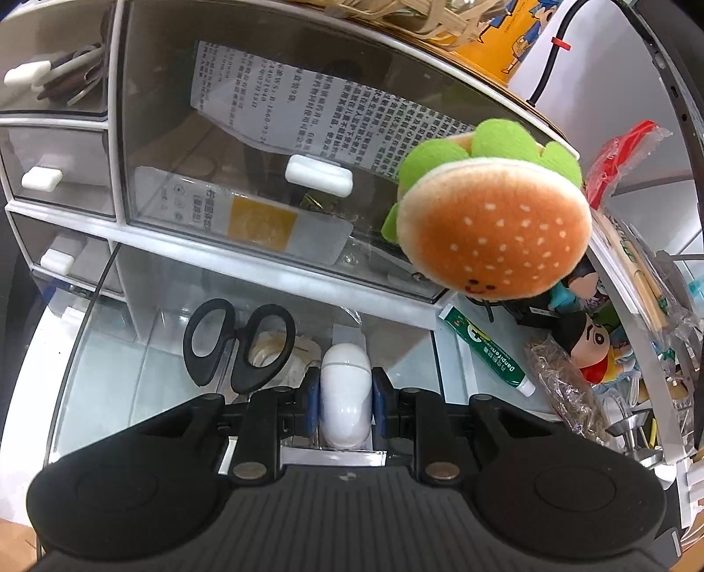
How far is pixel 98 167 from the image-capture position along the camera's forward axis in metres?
0.107

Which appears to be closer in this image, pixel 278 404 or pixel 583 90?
pixel 278 404

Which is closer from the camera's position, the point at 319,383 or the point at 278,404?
the point at 278,404

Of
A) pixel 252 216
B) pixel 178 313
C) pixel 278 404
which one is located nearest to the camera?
pixel 278 404

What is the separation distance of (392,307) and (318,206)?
0.074 meters

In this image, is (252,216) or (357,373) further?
(252,216)

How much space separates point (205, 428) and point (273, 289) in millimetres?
113

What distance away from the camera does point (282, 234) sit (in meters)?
0.150

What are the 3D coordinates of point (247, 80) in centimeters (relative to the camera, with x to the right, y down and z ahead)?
(-3.5, -7.6, 9.2)

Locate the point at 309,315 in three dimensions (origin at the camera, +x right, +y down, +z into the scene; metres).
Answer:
(-0.023, 0.011, 0.195)

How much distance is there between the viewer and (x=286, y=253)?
0.523 ft

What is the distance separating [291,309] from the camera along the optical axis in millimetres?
192

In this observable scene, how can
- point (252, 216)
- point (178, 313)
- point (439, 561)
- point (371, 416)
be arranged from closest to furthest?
point (439, 561), point (371, 416), point (252, 216), point (178, 313)

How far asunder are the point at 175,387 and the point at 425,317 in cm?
17.3

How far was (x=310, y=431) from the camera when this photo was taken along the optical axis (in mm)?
91

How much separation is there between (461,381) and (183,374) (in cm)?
24.0

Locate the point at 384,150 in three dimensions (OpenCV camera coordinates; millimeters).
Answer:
(14, -56, 115)

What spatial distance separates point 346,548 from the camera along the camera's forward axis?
3.9 cm

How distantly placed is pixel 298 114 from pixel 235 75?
0.094 ft

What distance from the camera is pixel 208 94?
94 mm

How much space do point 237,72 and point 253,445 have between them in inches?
4.51

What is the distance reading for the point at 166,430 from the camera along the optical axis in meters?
0.068

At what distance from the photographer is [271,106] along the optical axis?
4.00 inches
